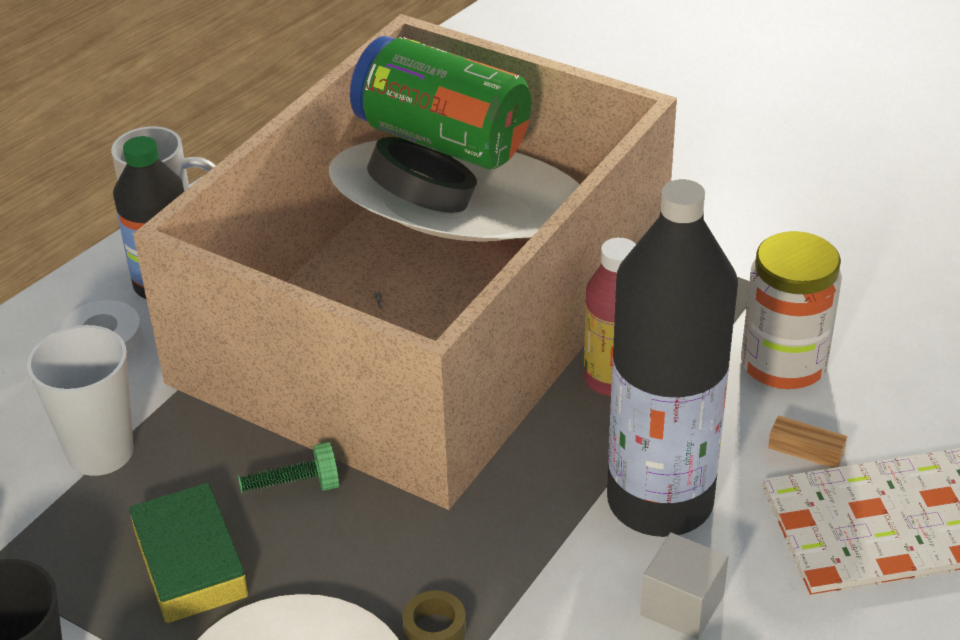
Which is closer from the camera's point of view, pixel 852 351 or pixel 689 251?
pixel 689 251

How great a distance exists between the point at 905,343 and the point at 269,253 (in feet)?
1.926

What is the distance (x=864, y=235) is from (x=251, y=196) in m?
0.598

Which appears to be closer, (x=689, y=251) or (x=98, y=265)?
(x=689, y=251)

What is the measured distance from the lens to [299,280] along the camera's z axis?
1543 mm

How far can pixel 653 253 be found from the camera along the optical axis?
114.1 centimetres

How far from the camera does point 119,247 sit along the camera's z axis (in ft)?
5.233

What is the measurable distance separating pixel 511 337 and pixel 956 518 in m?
0.384

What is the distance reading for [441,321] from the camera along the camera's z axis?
58.81 inches

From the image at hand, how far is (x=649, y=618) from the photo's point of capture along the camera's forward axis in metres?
1.236

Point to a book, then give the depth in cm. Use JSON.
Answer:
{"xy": [871, 520], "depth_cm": 129.4}

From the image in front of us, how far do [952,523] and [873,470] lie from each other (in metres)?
0.079

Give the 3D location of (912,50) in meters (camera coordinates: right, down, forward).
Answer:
(0.490, -0.305, 1.833)

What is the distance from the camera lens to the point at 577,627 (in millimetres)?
1232

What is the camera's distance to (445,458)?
4.210 ft

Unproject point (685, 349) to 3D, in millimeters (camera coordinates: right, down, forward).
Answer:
(148, 21, 1162)

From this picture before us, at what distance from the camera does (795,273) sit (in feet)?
4.420

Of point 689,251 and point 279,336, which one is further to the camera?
point 279,336
